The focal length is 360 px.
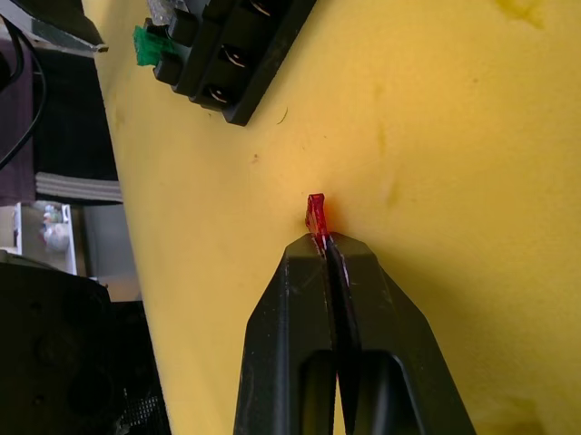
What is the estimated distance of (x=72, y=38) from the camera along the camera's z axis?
144mm

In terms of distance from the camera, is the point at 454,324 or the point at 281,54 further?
the point at 281,54

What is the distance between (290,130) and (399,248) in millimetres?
55

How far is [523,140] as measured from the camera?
0.067 metres

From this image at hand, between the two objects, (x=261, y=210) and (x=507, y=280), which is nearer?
(x=507, y=280)

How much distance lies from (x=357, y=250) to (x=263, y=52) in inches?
2.92

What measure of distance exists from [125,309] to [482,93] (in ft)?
1.052

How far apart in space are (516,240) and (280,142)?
3.05 inches

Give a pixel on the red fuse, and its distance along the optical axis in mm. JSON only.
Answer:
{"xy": [316, 213], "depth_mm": 101}

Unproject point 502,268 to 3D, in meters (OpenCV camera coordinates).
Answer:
(0.042, 0.010, 0.070)

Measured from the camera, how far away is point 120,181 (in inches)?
10.78

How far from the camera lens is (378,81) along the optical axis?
9.1cm

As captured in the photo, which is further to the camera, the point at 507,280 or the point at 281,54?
the point at 281,54

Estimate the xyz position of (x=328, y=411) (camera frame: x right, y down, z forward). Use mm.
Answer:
(7, 35, 63)

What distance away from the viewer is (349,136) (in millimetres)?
99

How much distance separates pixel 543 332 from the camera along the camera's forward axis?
0.065 metres

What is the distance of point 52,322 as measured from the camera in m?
0.262

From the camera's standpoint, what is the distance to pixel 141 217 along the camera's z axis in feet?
0.769
